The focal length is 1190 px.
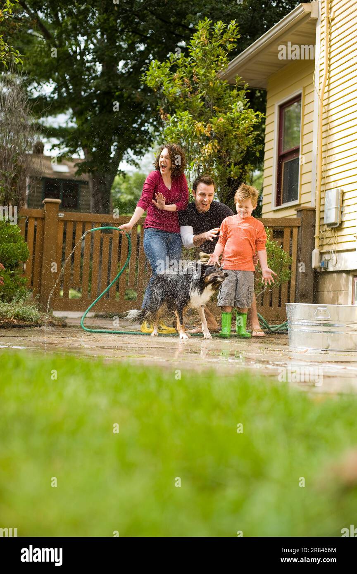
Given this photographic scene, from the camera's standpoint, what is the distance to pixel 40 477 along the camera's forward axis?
2936mm

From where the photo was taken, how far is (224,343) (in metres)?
10.7

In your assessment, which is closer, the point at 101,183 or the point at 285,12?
the point at 285,12

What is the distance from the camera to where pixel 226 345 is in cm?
1020

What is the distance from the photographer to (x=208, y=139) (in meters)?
18.9

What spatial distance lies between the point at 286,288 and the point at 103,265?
103 inches

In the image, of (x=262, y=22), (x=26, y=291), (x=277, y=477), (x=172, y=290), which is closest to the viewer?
(x=277, y=477)

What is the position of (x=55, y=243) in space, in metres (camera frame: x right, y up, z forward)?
(-1.67, 0.59, 16.19)

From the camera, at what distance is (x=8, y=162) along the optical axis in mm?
18062

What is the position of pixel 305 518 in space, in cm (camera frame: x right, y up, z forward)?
(29, -53, 272)

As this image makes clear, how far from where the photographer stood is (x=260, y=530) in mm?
2625

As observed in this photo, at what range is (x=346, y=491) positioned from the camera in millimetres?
2990

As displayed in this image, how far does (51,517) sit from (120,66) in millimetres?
33864

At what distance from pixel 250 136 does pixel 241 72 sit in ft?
14.1

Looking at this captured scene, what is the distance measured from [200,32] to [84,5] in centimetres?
1917

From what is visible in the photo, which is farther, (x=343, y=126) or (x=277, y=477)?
(x=343, y=126)

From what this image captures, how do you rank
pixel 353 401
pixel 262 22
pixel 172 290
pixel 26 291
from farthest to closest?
pixel 262 22 → pixel 26 291 → pixel 172 290 → pixel 353 401

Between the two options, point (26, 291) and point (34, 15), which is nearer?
point (26, 291)

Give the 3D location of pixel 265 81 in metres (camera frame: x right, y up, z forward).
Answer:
(1.66, 3.90, 22.61)

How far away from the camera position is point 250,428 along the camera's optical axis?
3812 millimetres

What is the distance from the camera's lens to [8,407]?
4113 mm

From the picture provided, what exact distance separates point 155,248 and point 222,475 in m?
9.08

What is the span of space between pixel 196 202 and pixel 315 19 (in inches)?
225
